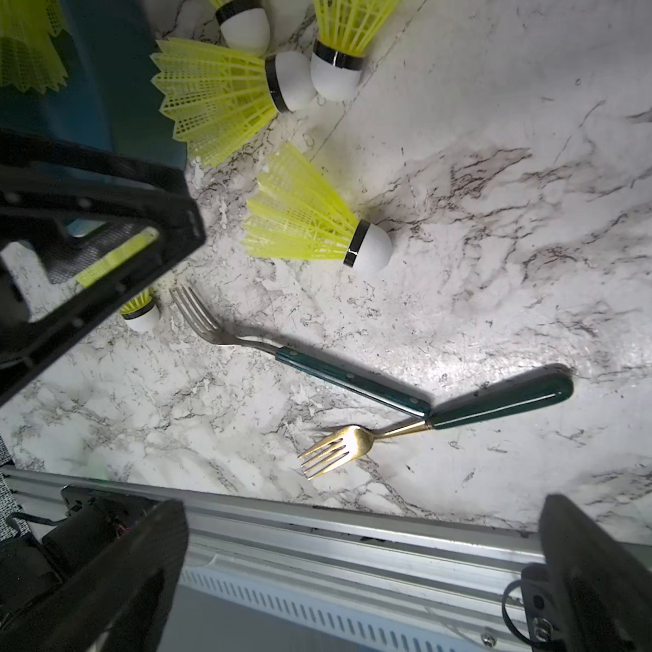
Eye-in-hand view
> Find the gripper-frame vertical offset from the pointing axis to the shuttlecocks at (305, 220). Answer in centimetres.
4cm up.
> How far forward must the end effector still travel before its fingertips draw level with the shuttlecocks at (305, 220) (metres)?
Roughly 0.13m.
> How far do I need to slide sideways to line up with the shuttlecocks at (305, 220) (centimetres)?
3cm left.
